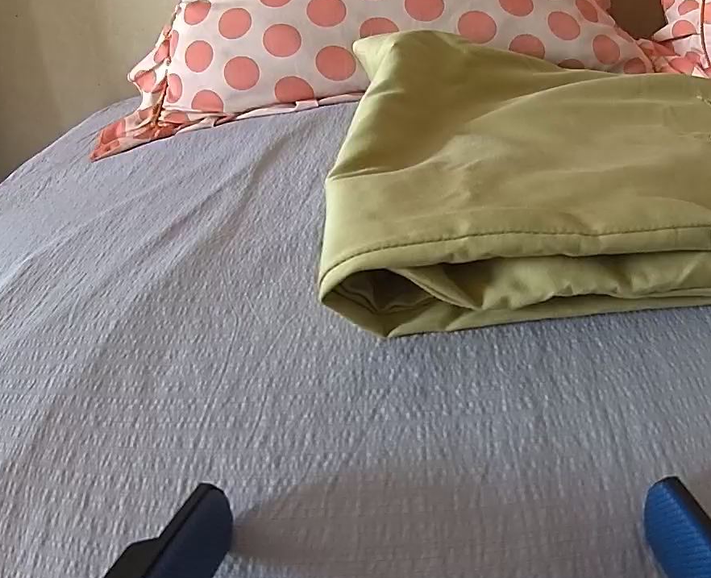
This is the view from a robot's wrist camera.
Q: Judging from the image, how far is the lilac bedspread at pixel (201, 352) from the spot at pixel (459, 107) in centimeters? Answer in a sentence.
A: The vector from the lilac bedspread at pixel (201, 352) to the spot at pixel (459, 107) has a length of 18.8 centimeters.
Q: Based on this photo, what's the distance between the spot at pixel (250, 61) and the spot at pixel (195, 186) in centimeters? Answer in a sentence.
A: The estimated distance from the spot at pixel (195, 186) to the spot at pixel (250, 61) is 13.4 centimeters.
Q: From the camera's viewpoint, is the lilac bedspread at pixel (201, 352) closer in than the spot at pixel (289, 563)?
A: nope
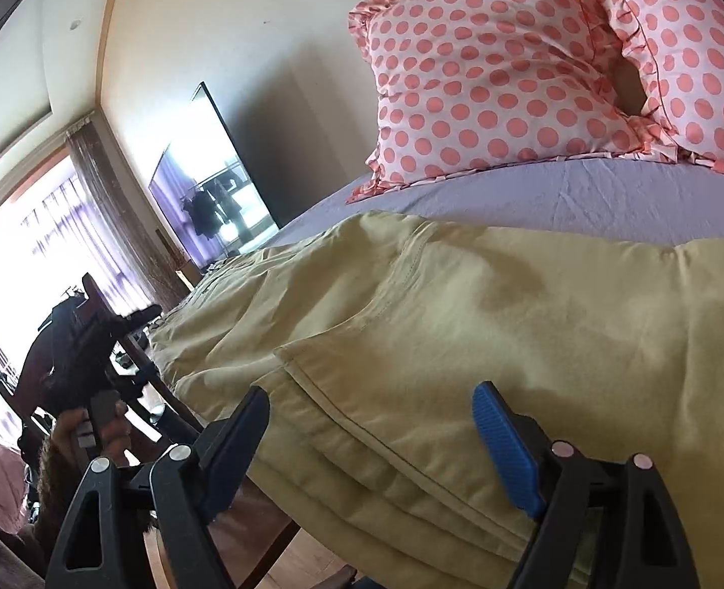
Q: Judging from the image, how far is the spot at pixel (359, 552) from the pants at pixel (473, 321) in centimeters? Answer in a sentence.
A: The vector from the spot at pixel (359, 552) to the pants at pixel (473, 321) has a length of 12.3 centimeters.
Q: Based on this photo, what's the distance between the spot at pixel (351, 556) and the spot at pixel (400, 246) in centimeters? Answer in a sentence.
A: The estimated distance from the spot at pixel (400, 246) to the spot at pixel (351, 556) is 22.2 centimeters.
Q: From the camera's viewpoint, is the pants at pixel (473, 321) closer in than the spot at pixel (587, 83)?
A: yep
